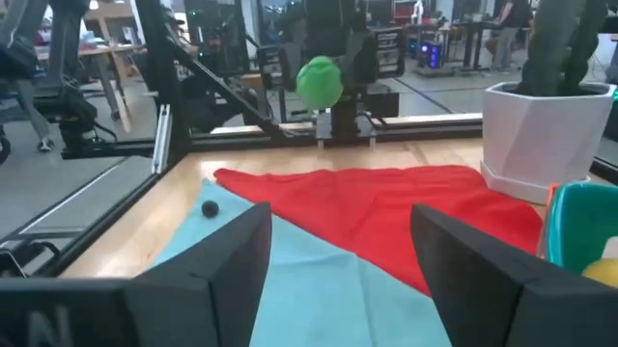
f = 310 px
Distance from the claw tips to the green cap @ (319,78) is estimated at 0.232 meters.
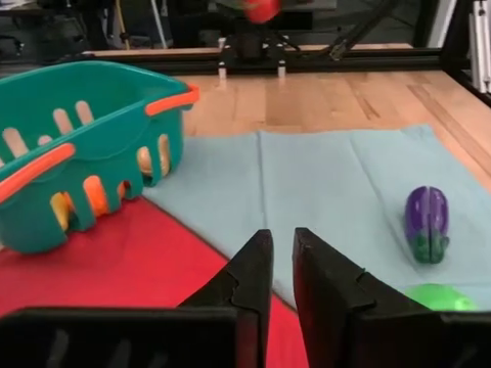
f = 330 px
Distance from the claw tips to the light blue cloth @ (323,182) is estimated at 0.240 meters.
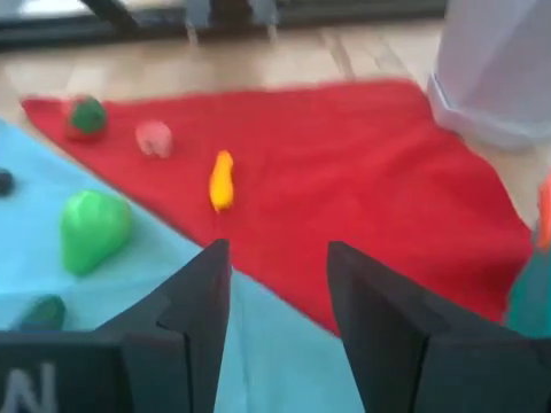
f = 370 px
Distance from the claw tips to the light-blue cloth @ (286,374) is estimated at 0.138 meters.
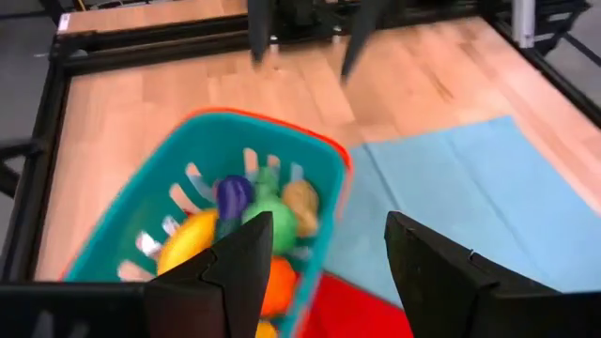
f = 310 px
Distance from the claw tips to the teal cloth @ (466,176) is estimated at 0.320 meters.
